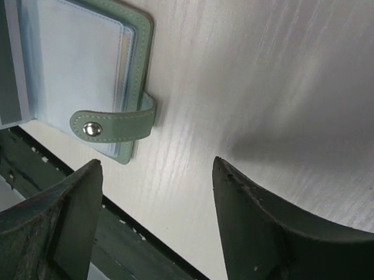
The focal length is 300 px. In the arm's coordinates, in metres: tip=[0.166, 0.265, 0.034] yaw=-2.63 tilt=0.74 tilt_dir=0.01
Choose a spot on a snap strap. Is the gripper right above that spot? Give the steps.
Snap strap: at (112, 124)
Spot straight below the gripper: (185, 143)
Offset right in the image ≈ -0.028 m
Offset up in the image ≈ 0.013 m
Image right, in the arm's axes = (cos(yaw), sin(yaw)) = (cos(-2.63), sin(-2.63)) = (-0.872, -0.490)
Image up, in the arm's axes = (-sin(yaw), cos(yaw)) = (0.490, -0.872)
Move = offset right · image right + offset up · image up = -0.028 · (-0.872, -0.490) + 0.013 · (0.490, -0.872) = (0.031, 0.002) m
Goal = tip + move = (0.166, 0.265) + (0.031, 0.002) = (0.197, 0.267) m
Length of the move = √(0.031² + 0.002²) = 0.031 m
Lined up (within 0.02 m)? 0.031 ≥ 0.02, so no
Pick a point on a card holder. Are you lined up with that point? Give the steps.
Card holder: at (81, 52)
Spot straight below the gripper: (185, 143)
Offset right in the image ≈ -0.062 m
Offset up in the image ≈ 0.041 m
Image right, in the arm's axes = (cos(yaw), sin(yaw)) = (cos(-2.63), sin(-2.63)) = (-0.872, -0.490)
Image up, in the arm's axes = (-sin(yaw), cos(yaw)) = (0.490, -0.872)
Move = offset right · image right + offset up · image up = -0.062 · (-0.872, -0.490) + 0.041 · (0.490, -0.872) = (0.074, -0.005) m
Goal = tip + move = (0.166, 0.265) + (0.074, -0.005) = (0.240, 0.260) m
Length of the move = √(0.074² + (-0.005)²) = 0.074 m
Lined up (within 0.02 m)? 0.074 ≥ 0.02, so no
